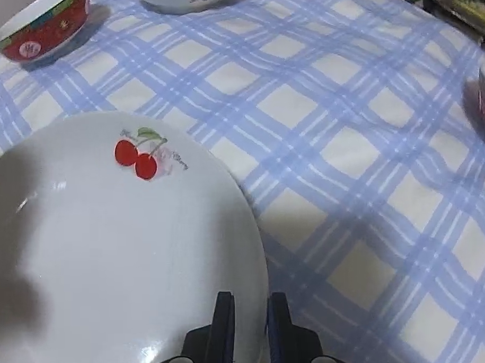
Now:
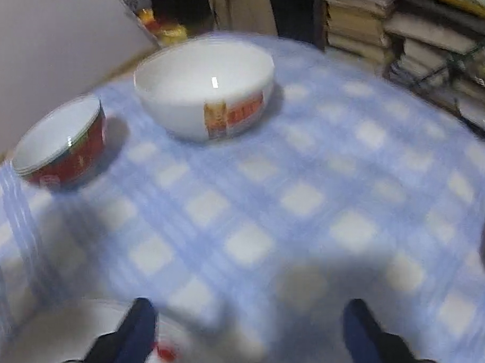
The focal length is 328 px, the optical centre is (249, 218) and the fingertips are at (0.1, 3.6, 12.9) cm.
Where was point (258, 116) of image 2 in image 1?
out of view
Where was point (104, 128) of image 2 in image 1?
[87, 1]
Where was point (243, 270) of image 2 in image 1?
[226, 96]
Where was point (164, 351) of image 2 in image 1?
[142, 165]
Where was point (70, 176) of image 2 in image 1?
[50, 46]
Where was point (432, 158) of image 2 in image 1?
[408, 30]
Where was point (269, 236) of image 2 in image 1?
[252, 70]
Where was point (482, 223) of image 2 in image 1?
[461, 83]
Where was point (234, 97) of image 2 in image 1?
out of view
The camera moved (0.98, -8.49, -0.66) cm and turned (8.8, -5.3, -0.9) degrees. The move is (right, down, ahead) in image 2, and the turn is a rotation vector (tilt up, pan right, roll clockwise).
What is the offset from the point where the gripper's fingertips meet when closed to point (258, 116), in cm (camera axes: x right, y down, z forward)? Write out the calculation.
In image 1: out of view, so can't triangulate
Depth ≈ 29.5 cm
Right of the camera ≈ 0.8 cm
Down from the camera ≈ -9.6 cm
Offset = (right, down, depth) - fingertips = (0.8, -9.6, 29.5) - (0.1, 3.6, 12.9) = (0.7, -13.2, 16.6) cm
Between the fingers? no
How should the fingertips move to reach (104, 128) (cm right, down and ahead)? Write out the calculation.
In image 1: (87, 1)
Lens distortion: too large to triangulate
Depth ≈ 27.9 cm
Right of the camera ≈ -13.7 cm
Down from the camera ≈ -8.5 cm
Offset = (right, down, depth) - fingertips = (-13.7, -8.5, 27.9) - (0.1, 3.6, 12.9) = (-13.8, -12.1, 15.0) cm
Between the fingers? no
